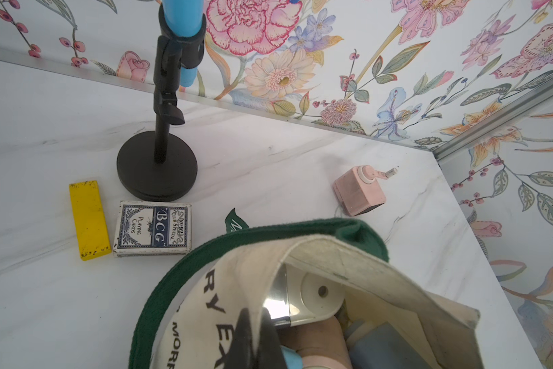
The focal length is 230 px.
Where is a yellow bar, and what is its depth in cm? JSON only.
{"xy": [94, 245], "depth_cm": 26.4}
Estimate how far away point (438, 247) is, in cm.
52.5
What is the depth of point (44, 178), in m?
0.282
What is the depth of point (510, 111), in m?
0.605
